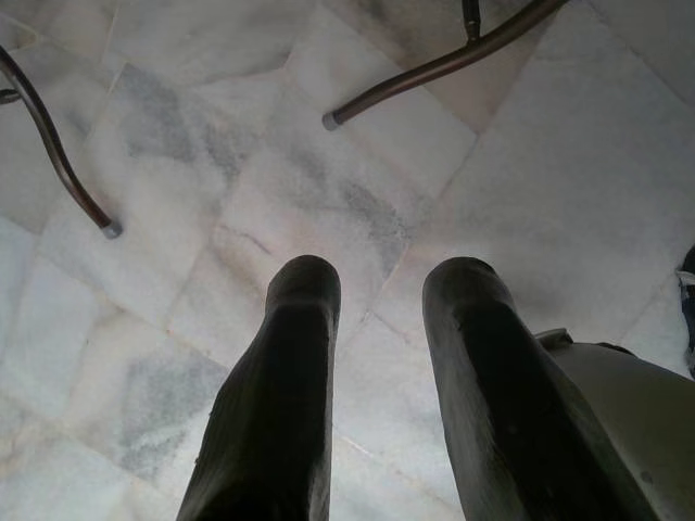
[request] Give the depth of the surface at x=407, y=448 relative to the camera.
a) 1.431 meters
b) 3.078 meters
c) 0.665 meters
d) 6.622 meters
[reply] c)
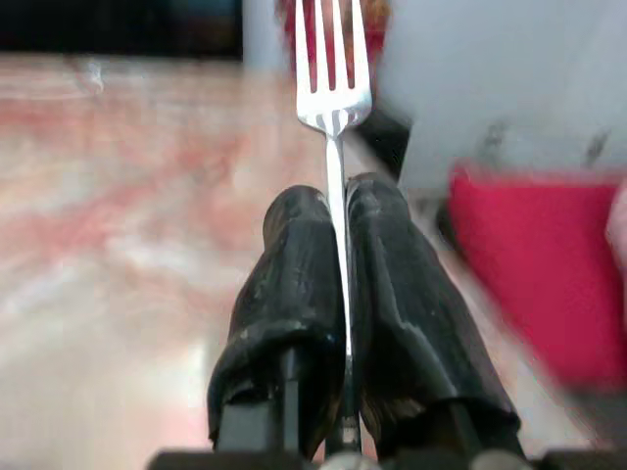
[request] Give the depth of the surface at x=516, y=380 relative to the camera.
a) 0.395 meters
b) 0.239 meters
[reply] b)
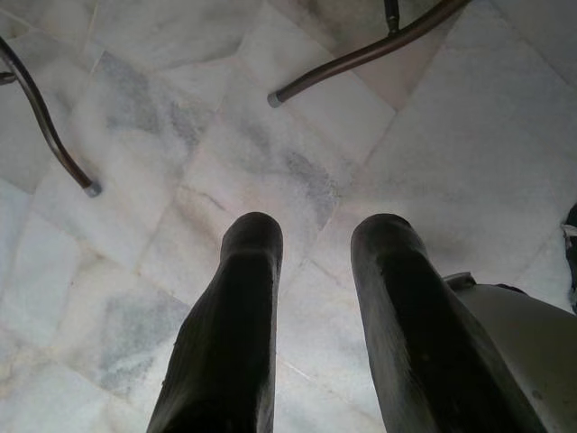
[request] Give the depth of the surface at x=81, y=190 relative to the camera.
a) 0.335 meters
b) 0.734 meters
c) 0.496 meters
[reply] b)
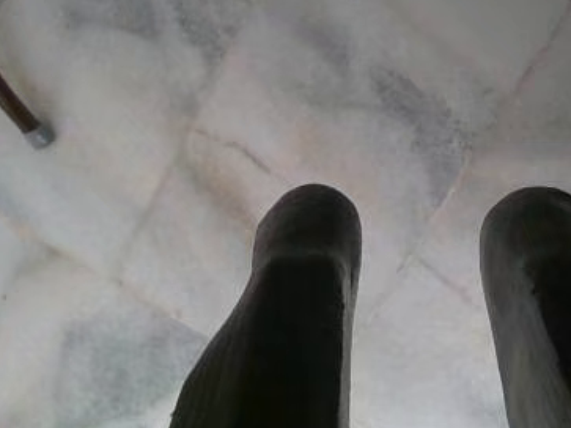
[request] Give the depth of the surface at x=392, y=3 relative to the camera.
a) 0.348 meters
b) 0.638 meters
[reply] b)
